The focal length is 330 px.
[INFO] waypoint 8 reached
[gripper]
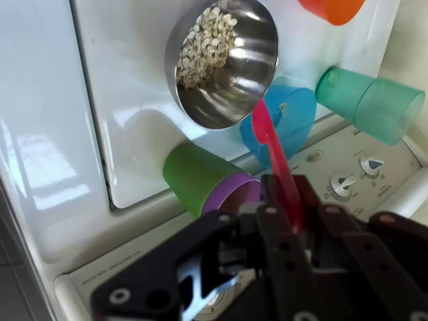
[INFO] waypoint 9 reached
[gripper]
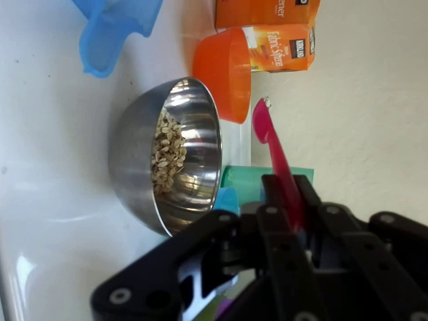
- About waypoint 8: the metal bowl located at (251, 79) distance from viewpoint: 34.3 cm
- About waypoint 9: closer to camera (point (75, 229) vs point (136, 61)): point (75, 229)
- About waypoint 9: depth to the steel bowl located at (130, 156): 20.5 cm
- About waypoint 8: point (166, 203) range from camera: 41.5 cm
